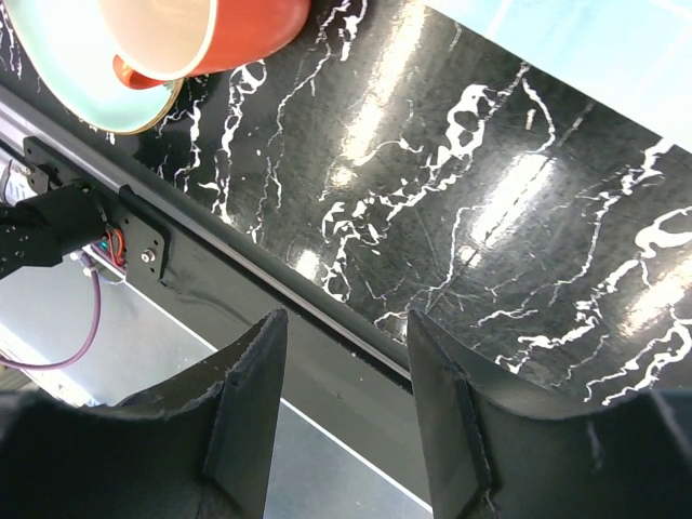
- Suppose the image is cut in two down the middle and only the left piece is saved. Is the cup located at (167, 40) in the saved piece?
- Yes
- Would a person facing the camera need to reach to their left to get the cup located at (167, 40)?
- No
